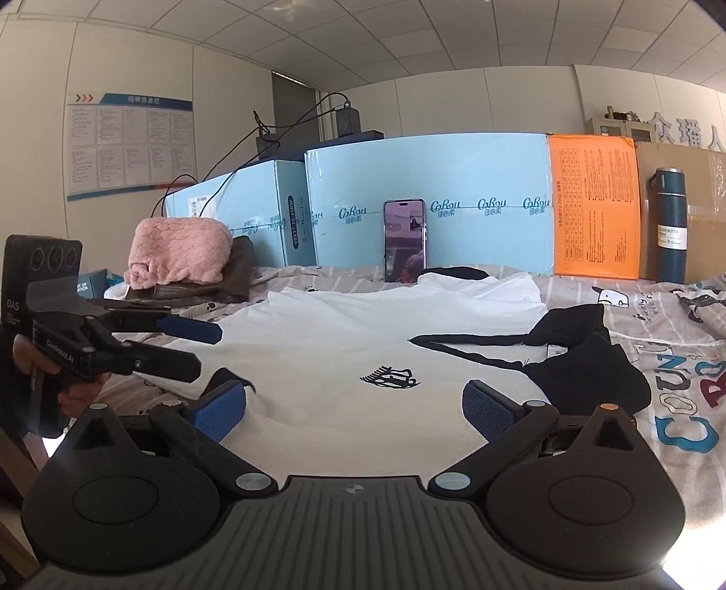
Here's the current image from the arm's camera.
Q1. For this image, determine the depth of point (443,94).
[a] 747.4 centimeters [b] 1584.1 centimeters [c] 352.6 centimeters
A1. c

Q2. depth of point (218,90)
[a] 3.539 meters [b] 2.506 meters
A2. b

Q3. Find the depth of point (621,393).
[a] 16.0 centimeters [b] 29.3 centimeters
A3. a

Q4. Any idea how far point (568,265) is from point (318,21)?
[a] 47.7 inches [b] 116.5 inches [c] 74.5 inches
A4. b

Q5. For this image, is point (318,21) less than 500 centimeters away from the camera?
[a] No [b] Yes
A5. b

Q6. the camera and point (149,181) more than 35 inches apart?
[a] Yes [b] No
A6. a

